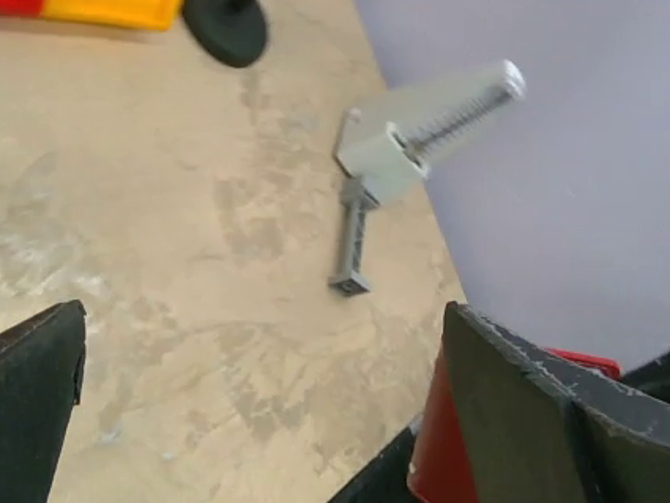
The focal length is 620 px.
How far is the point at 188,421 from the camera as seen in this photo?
45.4 centimetres

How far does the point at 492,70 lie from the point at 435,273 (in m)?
0.28

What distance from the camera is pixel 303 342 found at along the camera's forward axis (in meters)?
0.57

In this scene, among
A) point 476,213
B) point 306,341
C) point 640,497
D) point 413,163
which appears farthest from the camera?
point 476,213

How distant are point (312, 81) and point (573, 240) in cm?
38.0

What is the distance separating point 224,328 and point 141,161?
0.15 m

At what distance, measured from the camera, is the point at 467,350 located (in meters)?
0.13

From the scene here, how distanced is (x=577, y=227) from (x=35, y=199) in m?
0.63

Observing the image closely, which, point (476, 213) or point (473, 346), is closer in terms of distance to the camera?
point (473, 346)

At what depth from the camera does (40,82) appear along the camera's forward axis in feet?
1.40

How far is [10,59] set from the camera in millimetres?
412

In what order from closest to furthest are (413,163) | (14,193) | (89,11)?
(14,193) < (89,11) < (413,163)

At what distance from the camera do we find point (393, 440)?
0.64 metres

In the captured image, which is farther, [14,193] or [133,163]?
[133,163]

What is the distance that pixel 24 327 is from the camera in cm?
11.8

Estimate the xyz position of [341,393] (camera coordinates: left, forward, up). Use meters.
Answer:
(-0.005, 0.597, -0.135)

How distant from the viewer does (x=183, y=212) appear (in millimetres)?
501

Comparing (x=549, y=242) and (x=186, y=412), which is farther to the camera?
(x=549, y=242)

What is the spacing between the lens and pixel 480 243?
2.795ft

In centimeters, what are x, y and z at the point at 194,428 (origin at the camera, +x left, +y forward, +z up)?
(10.4, 45.6, -13.0)

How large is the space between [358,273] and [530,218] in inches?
11.94

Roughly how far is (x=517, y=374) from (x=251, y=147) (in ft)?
1.69

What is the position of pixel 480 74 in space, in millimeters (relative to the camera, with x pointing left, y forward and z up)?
(-151, 641, 185)
